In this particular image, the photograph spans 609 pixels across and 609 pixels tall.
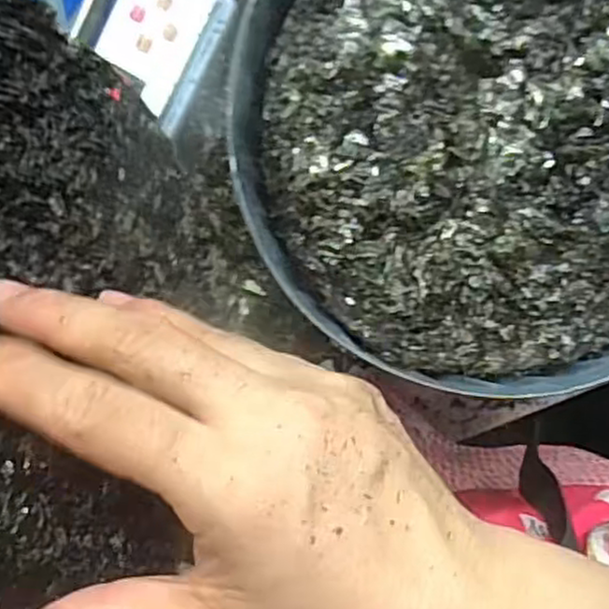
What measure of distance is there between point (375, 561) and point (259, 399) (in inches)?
2.04

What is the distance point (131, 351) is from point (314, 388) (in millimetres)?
50

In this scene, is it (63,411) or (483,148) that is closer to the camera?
(63,411)

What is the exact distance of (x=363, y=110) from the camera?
32.6cm

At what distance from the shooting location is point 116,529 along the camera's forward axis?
0.224 meters

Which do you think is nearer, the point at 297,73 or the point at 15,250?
the point at 15,250

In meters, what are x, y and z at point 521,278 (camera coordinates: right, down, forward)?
(0.099, -0.010, 0.330)

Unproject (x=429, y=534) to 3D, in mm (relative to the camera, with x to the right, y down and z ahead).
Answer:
(34, 63, 189)

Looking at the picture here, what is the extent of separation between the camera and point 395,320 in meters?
0.328

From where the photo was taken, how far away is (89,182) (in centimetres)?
27.4

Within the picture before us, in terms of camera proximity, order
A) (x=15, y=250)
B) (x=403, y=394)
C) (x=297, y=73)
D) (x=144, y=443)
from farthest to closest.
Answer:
(x=403, y=394) > (x=297, y=73) > (x=15, y=250) > (x=144, y=443)

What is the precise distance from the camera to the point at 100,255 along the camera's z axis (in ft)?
0.869

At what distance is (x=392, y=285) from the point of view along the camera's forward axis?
0.327m

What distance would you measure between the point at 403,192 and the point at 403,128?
0.027 metres

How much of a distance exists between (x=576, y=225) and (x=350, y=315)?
0.359 ft

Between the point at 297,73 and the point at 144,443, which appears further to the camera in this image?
the point at 297,73

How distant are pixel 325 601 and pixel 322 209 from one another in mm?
192

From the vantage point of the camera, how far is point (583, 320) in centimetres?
32.8

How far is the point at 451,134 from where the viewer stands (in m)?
0.328

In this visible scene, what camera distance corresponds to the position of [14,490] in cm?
20.0

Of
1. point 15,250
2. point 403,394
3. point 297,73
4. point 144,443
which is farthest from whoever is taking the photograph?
point 403,394

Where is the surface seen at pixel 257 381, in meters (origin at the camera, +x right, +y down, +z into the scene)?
(-0.012, 0.021, 0.192)
